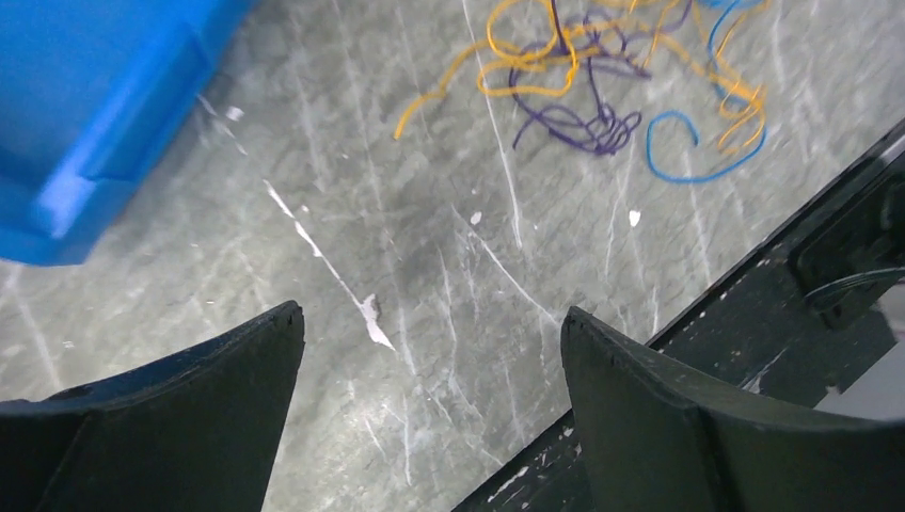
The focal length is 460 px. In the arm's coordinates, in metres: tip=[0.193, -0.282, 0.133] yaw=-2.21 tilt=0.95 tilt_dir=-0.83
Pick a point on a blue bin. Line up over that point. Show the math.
Blue bin: at (108, 61)
Going straight down, the gripper lands at: (388, 296)
Offset right in the picture ≈ -0.142 m
Offset up in the picture ≈ 0.116 m
Picture right, in the arm's axes = (cos(yaw), sin(yaw)) = (cos(-2.21), sin(-2.21)) = (-0.597, -0.803)
Picture up, in the arm's axes = (-sin(yaw), cos(yaw)) = (0.803, -0.597)
Move = offset right × picture right + offset up × picture up = -0.142 × (-0.597, -0.803) + 0.116 × (0.803, -0.597) = (0.178, 0.045) m
Target = tip + move = (0.193, -0.282) + (0.178, 0.045) = (0.371, -0.237) m
Length of the move = √(0.178² + 0.045²) = 0.184 m
Already lined up (within 0.02 m)? 0.184 ≥ 0.02, so no
